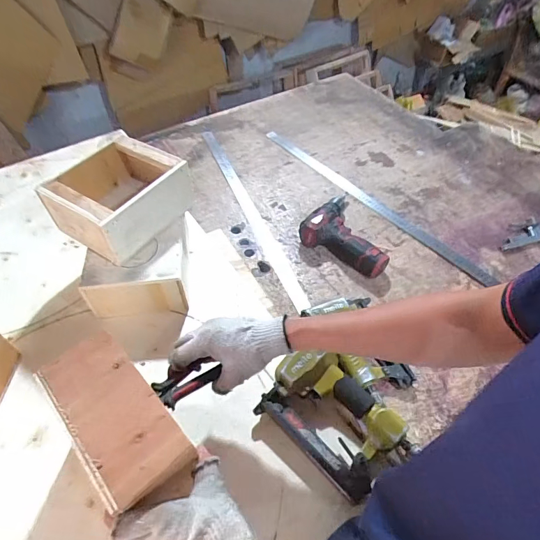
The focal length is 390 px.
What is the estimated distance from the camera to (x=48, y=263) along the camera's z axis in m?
0.791

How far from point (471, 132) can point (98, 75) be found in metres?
1.318

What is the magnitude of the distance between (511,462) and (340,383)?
1.185 ft

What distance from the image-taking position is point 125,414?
0.435 m

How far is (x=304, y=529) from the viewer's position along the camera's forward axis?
508 millimetres

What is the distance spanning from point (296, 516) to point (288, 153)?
810mm

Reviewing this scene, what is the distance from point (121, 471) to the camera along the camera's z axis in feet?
1.318

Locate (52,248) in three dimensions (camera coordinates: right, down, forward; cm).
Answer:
(-45.2, -4.4, 81.7)

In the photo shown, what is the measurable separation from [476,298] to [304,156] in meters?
0.683

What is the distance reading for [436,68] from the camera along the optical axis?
193.0 cm

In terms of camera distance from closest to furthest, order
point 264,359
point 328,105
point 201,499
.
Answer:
point 201,499
point 264,359
point 328,105

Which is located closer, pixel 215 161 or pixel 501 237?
pixel 501 237

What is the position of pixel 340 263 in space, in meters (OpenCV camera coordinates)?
(0.143, -0.014, 0.803)

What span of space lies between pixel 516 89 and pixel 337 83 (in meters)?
1.370

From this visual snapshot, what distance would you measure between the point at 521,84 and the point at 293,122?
1.580m

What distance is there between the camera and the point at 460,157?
979 millimetres

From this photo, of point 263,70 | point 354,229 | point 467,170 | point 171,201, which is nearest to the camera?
point 171,201

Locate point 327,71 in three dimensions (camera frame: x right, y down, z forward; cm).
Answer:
(25.1, -86.4, 170.9)

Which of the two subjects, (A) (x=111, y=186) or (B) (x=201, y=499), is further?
(A) (x=111, y=186)

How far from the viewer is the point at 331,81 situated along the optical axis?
1.225 metres

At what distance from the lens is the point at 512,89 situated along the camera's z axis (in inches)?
79.83

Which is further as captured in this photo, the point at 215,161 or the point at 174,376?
the point at 215,161

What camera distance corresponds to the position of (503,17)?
1799 millimetres
